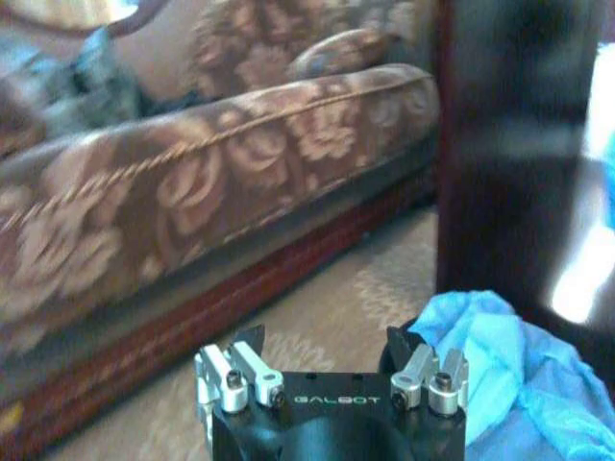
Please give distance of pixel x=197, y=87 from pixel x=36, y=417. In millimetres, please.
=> 919
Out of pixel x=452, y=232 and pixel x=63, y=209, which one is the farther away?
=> pixel x=452, y=232
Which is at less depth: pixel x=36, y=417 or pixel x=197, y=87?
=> pixel x=36, y=417
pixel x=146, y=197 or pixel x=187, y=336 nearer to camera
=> pixel x=146, y=197
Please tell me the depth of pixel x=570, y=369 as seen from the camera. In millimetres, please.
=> 337
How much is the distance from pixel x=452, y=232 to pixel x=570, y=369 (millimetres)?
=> 382
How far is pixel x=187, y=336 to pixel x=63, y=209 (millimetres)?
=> 324
